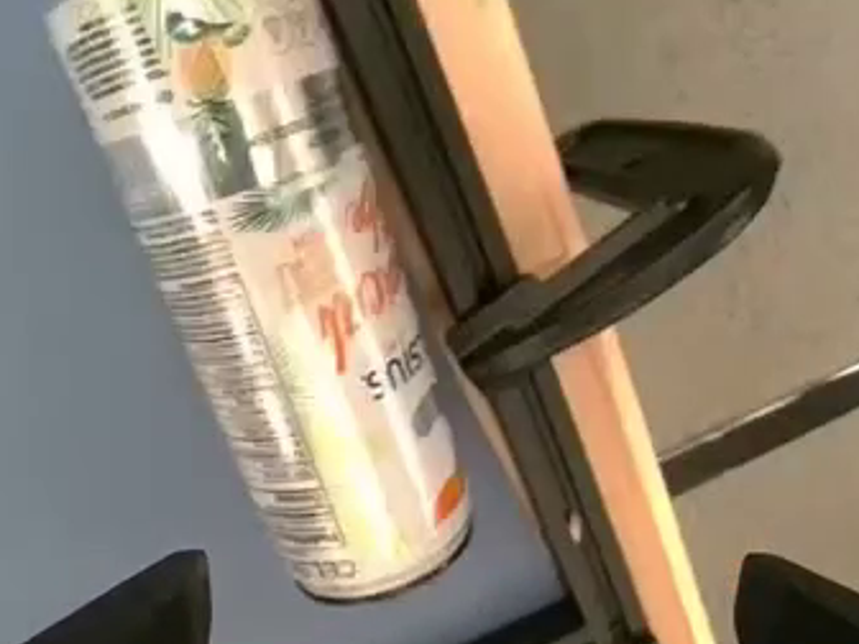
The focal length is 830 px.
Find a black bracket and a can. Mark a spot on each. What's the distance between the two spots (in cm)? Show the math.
Black bracket: at (678, 169), depth ~ 20.4 cm
Can: at (200, 62), depth ~ 15.0 cm
Difference in the image plane ~ 10.5 cm
Depth difference = 20.4 - 15.0 = 5.4 cm
Distance = sqrt(difference in the image plane**2 + depth difference**2) = sqrt(10.5**2 + 5.4**2) = 11.8 cm
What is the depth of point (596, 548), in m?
0.244
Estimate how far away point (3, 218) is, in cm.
20.8
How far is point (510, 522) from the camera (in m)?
0.261
